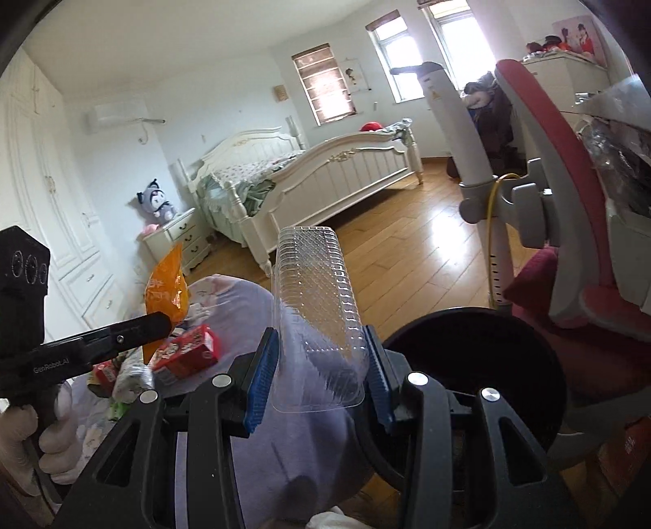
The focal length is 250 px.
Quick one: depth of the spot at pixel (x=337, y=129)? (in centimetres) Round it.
approx. 354 centimetres

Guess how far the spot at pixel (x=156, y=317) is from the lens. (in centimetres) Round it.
approx. 13 centimetres

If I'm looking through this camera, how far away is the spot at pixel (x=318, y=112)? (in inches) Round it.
approx. 136 inches

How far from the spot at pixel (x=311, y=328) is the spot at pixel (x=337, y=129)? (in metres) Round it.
approx. 4.15 metres

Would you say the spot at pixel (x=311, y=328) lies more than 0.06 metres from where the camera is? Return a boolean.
true

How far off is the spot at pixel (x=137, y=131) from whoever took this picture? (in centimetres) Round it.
approx. 220 centimetres

